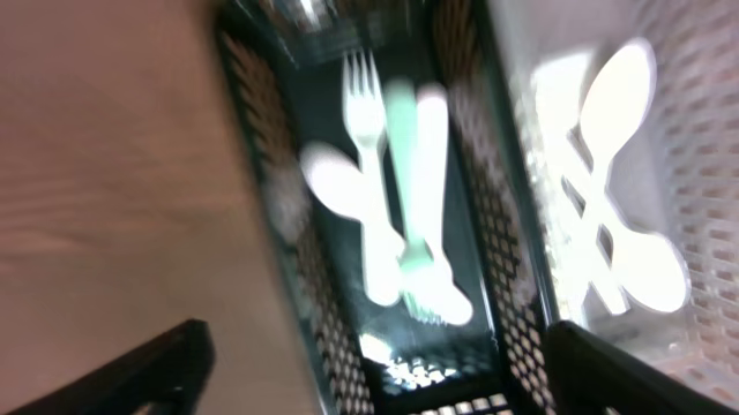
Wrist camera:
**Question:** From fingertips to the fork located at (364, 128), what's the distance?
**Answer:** The separation between the fingertips and the fork located at (364, 128) measures 191 millimetres.

